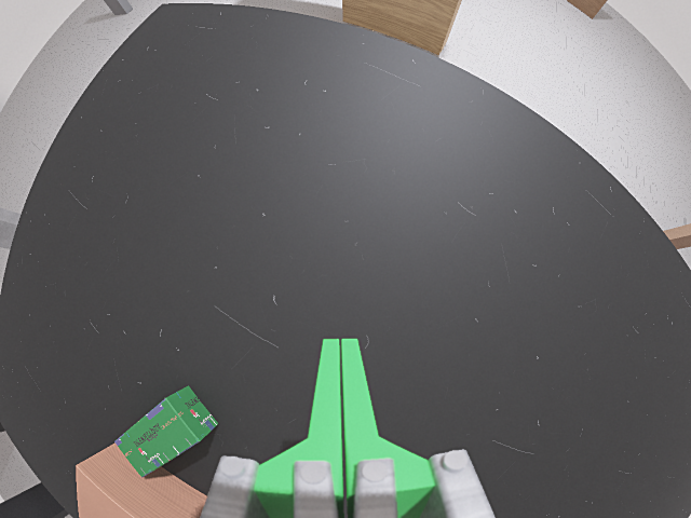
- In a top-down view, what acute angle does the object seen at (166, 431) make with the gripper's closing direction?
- 38 deg.
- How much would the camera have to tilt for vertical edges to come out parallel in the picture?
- 83 deg.
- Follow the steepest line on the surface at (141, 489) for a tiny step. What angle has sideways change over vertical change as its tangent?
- 0 deg.
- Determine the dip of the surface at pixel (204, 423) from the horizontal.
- 90 deg.
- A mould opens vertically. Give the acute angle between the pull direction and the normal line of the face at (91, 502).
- 0 deg.
